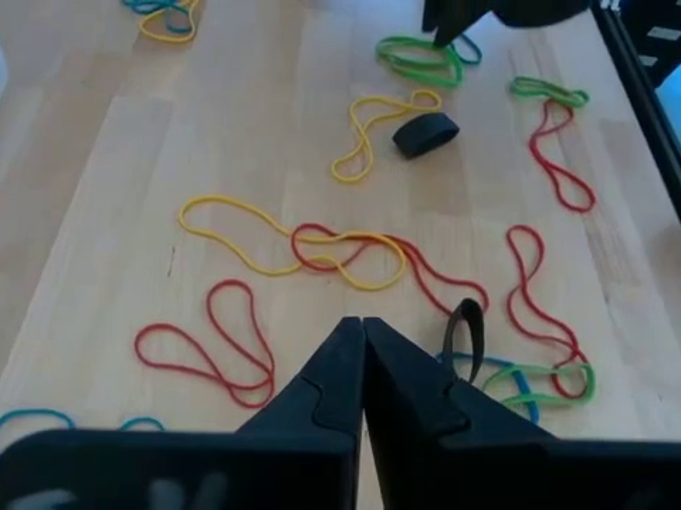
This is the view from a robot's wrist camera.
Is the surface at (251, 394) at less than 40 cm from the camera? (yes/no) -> Yes
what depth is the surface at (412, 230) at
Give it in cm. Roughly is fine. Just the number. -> 33
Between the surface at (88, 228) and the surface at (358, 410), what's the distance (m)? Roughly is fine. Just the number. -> 0.28
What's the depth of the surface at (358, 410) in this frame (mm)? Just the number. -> 66
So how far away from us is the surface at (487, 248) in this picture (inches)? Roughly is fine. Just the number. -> 13
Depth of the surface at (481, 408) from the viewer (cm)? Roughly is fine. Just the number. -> 7
